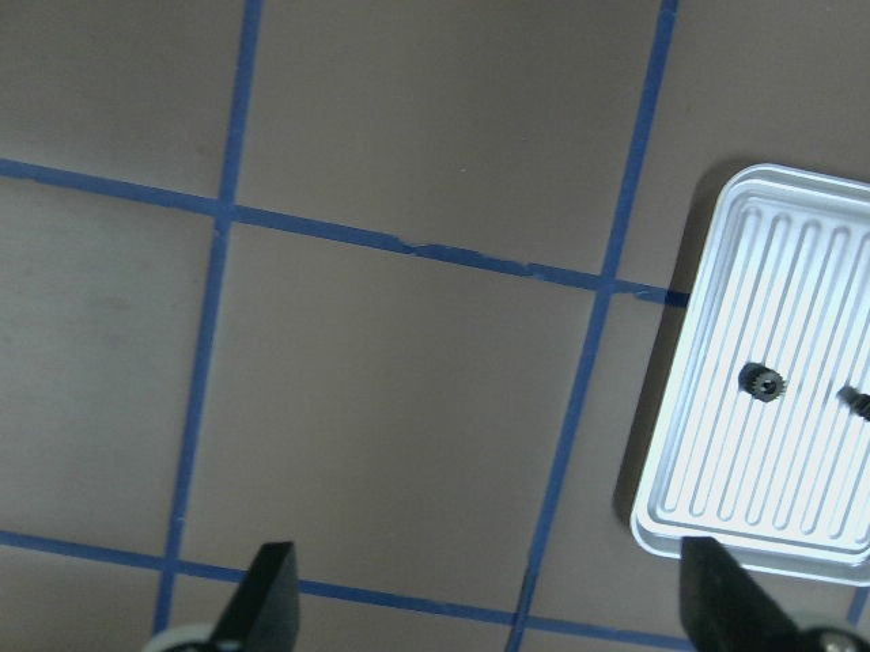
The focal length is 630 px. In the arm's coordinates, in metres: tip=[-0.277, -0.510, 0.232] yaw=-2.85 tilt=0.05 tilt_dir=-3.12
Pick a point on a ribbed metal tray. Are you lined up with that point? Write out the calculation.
Ribbed metal tray: at (721, 448)
Where the gripper would land: (439, 368)
Error right in the image ≈ 0.187 m
Error up in the image ≈ -0.060 m
Image right, in the arm's axes = (cos(yaw), sin(yaw)) = (cos(-2.85), sin(-2.85)) = (-0.958, -0.287)
Image up, in the arm's axes = (-sin(yaw), cos(yaw)) = (0.287, -0.958)
Move = error right × image right + error up × image up = 0.187 × (-0.958, -0.287) + (-0.060) × (0.287, -0.958) = (-0.196, 0.004) m
Target = tip + move = (-0.277, -0.510) + (-0.196, 0.004) = (-0.473, -0.506) m
Distance to move = √((-0.196)² + 0.004²) = 0.196 m
Lined up (within 0.02 m)? 0.196 ≥ 0.02, so no
